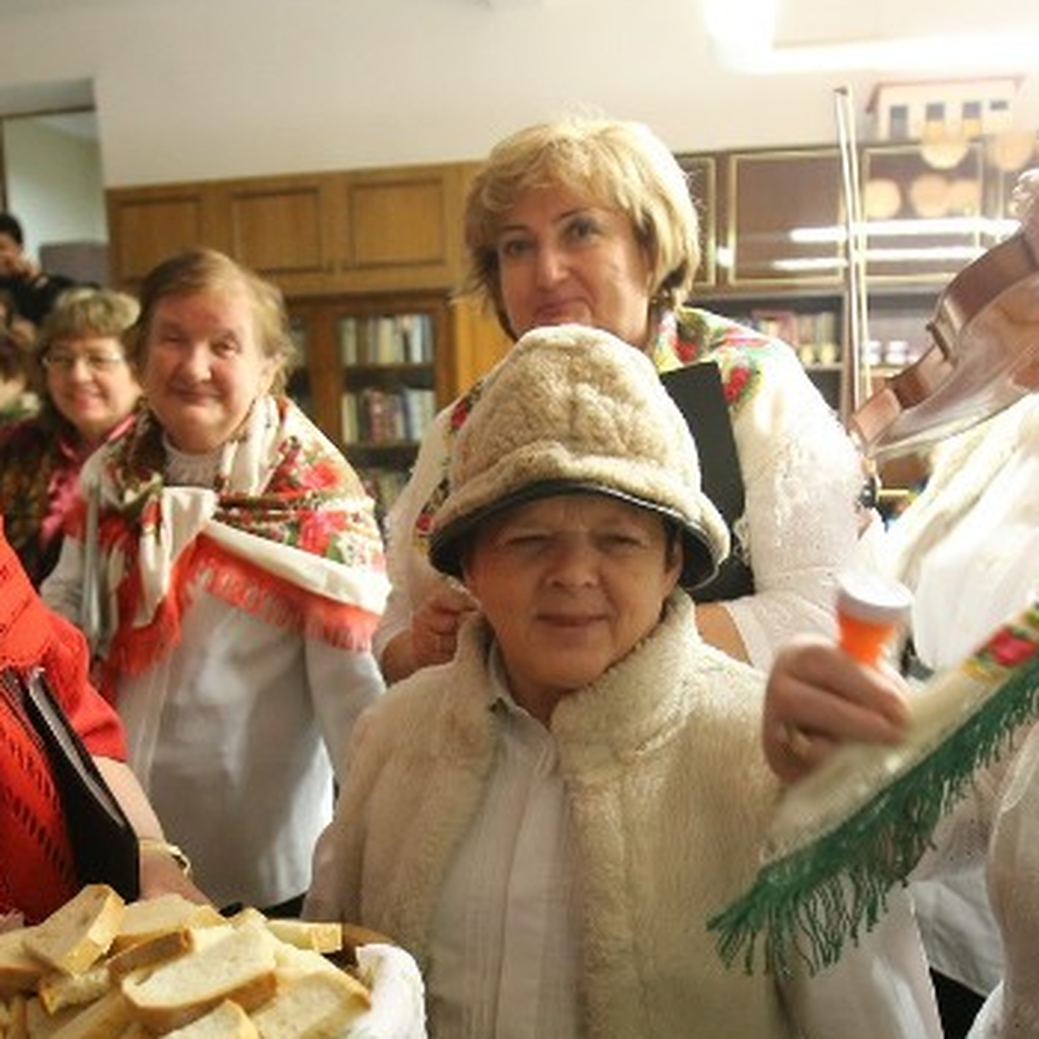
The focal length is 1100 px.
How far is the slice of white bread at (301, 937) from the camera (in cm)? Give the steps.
Opposite edges: (270, 931), (345, 940)
Real span ≈ 6.1 cm
Span in the image = √((345 - 270)² + (940 - 931)²) = 76 px
Depth = focal length · real span / span in the image = 1100 · 6.1 / 76 = 88.3 cm
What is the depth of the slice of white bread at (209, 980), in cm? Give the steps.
Opposite edges: (137, 1015), (274, 937)
Real span ≈ 11.2 cm
Span in the image = √((274 - 137)² + (1015 - 937)²) = 158 px
Depth = focal length · real span / span in the image = 1100 · 11.2 / 158 = 78.0 cm
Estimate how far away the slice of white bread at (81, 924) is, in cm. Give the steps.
Opposite edges: (36, 960), (121, 897)
Real span ≈ 8.3 cm
Span in the image = √((121 - 36)² + (960 - 897)²) = 106 px
Depth = focal length · real span / span in the image = 1100 · 8.3 / 106 = 86.1 cm
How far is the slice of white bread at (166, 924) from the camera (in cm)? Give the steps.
Opposite edges: (112, 943), (219, 914)
Real span ≈ 9.0 cm
Span in the image = √((219 - 112)² + (943 - 914)²) = 111 px
Depth = focal length · real span / span in the image = 1100 · 9.0 / 111 = 89.2 cm
